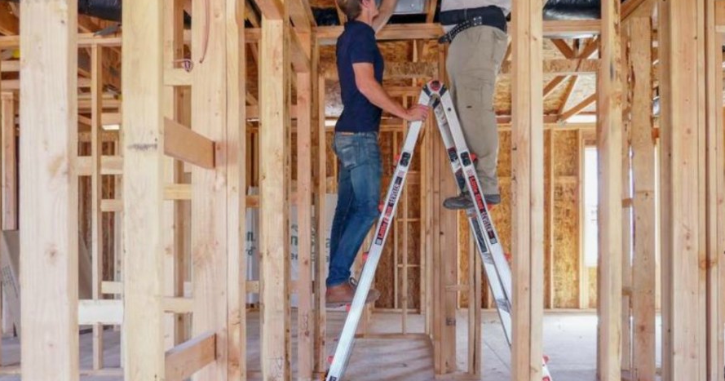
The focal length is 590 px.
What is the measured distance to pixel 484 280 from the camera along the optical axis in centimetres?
786

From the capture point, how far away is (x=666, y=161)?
3316 mm

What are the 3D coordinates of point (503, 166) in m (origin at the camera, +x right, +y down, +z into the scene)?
(1.98, -0.33, 8.23)

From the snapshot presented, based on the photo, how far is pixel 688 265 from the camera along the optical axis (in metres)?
3.24

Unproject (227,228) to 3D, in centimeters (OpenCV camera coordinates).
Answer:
(-40, 11, 171)

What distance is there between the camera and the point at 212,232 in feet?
5.60

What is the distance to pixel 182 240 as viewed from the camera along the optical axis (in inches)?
133

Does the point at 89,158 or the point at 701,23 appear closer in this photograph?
the point at 701,23

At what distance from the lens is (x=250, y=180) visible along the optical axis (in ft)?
27.8

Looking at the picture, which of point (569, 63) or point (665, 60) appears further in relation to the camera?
point (569, 63)

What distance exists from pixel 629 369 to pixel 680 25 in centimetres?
228

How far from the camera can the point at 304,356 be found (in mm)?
3831

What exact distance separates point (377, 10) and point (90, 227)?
6225mm

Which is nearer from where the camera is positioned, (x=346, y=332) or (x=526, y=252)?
(x=526, y=252)

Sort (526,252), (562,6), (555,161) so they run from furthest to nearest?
(555,161) → (562,6) → (526,252)

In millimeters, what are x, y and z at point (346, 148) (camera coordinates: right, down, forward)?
(-85, -221, 3058)

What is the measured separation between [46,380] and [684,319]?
321 cm

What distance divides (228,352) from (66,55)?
96 cm

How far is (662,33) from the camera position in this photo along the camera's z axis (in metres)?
3.37

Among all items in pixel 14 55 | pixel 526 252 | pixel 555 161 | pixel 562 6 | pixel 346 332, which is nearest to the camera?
pixel 526 252

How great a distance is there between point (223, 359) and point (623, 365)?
3.37 metres

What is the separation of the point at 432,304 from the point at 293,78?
2.73m

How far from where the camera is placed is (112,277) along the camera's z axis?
815 centimetres
